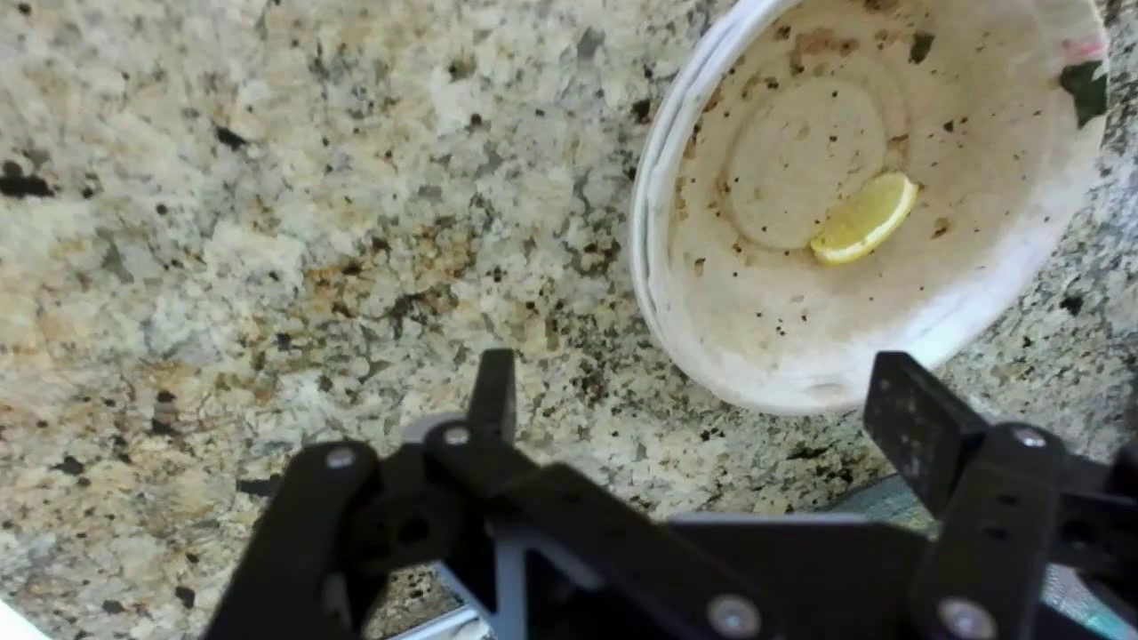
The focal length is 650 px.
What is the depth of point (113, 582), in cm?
35.1
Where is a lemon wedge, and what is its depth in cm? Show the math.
Position in the image: (863, 220)
Opposite edges: (849, 198), (883, 241)
Apparent size = √((883 - 849)² + (241 - 198)²) = 55 px
Actual size ≈ 2.7 cm
Distance = focal length × actual size / apparent size = 650 × 2.7 / 55 = 31.9 cm
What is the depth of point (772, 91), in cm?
29.6
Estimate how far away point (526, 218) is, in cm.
30.6
